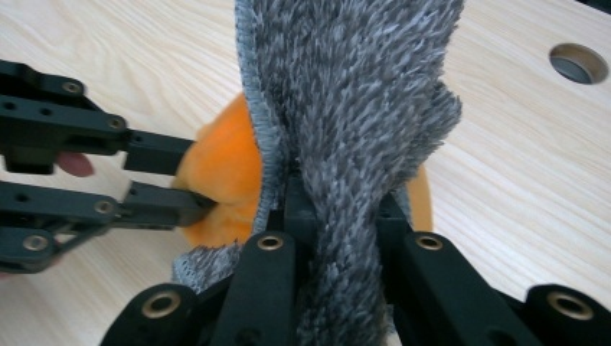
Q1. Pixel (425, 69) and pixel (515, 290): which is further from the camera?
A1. Looking at pixel (425, 69) and pixel (515, 290), the one further back is pixel (515, 290).

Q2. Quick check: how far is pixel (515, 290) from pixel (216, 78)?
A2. The distance from pixel (515, 290) to pixel (216, 78) is 270 mm.

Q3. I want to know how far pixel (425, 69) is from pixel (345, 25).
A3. The direct distance between pixel (425, 69) and pixel (345, 25) works out to 22 mm.

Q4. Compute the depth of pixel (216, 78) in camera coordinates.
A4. Pixel (216, 78) lies at roughly 269 mm from the camera.

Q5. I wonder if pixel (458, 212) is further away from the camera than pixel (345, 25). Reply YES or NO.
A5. YES

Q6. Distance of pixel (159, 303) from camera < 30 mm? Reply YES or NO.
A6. NO

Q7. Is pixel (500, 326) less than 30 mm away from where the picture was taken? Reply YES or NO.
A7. NO

